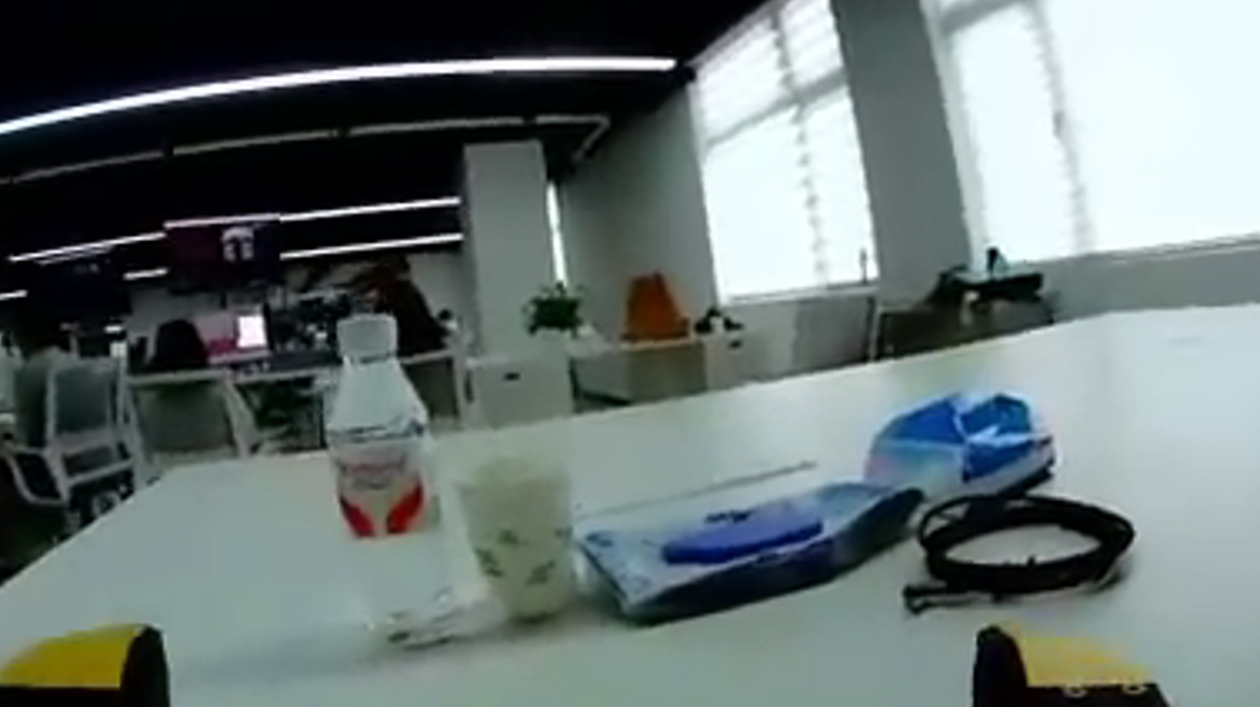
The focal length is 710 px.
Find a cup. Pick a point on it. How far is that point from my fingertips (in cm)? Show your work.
Where the fingertips would meet: at (572, 585), depth ≈ 12.4 cm
Cup: at (515, 498), depth ≈ 36.3 cm
Forward = object depth - fingertip depth = 36.3 - 12.4 = 23.9 cm
Right of the fingertips ≈ -3.5 cm
Down from the fingertips ≈ 4.7 cm
Total distance = √(forward² + right² + down²) = √(23.9² + (-3.5)² + 4.7²) = 24.6 cm
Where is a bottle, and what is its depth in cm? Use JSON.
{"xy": [375, 415], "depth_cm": 34.9}
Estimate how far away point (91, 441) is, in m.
2.294
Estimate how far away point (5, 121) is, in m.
3.226
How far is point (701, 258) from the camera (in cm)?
535.9
